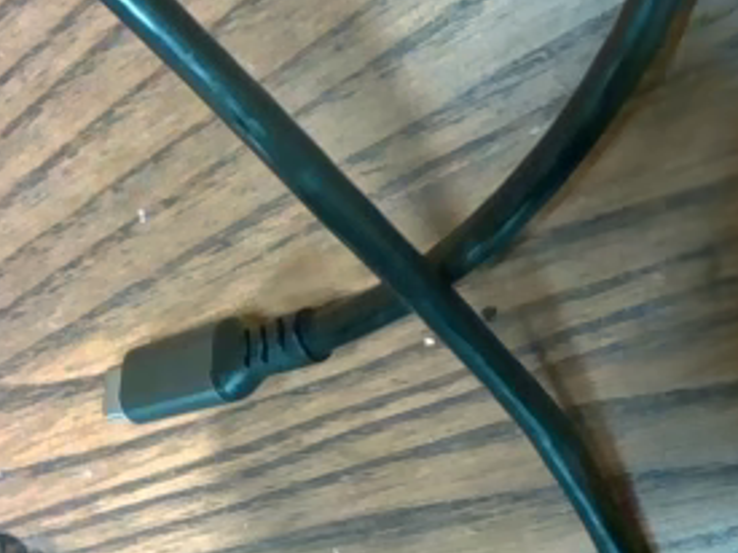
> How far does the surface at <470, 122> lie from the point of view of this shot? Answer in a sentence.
In this image, the depth of the surface at <470, 122> is roughly 0.102m.
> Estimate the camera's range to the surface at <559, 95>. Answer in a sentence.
Seen from the camera, the surface at <559, 95> lies at a depth of 0.096m.
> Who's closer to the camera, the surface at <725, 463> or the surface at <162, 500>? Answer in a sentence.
For the surface at <725, 463> versus the surface at <162, 500>, closer to the camera is the surface at <725, 463>.
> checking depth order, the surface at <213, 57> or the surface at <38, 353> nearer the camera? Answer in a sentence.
Looking at the surface at <213, 57> and the surface at <38, 353>, the camera sits closer to the surface at <213, 57>.
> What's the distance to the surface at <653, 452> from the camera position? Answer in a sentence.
The surface at <653, 452> has a depth from the camera of 0.101m.
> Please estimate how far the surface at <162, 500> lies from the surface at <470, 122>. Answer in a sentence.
The segment joining the surface at <162, 500> and the surface at <470, 122> has a length of 0.081m.
